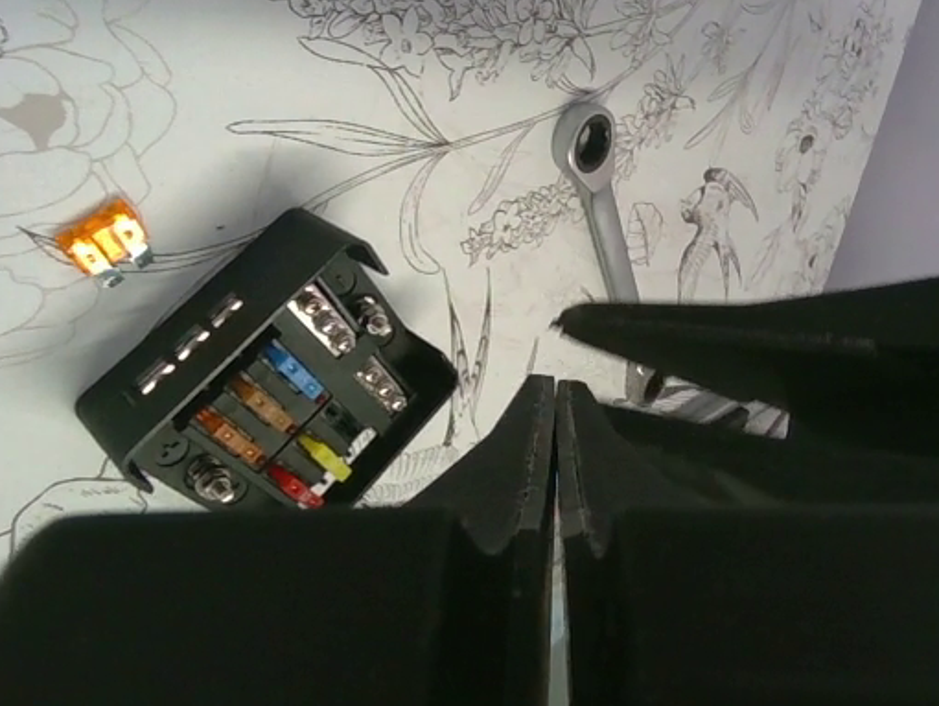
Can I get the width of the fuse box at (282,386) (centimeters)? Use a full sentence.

Edge to edge, the fuse box at (282,386) spans 8.6 cm.

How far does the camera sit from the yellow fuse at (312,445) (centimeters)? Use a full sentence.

The distance from the camera to the yellow fuse at (312,445) is 23.2 cm.

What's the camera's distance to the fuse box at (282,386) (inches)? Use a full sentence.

Along the camera's viewing axis, the fuse box at (282,386) is 8.6 in out.

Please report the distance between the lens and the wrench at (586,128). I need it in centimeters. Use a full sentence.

The range from the camera to the wrench at (586,128) is 31.6 cm.

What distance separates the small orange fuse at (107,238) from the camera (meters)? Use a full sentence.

The distance from the camera to the small orange fuse at (107,238) is 0.185 m.

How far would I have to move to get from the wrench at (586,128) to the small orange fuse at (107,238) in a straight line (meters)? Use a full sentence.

The distance separating the wrench at (586,128) and the small orange fuse at (107,238) is roughly 0.192 m.

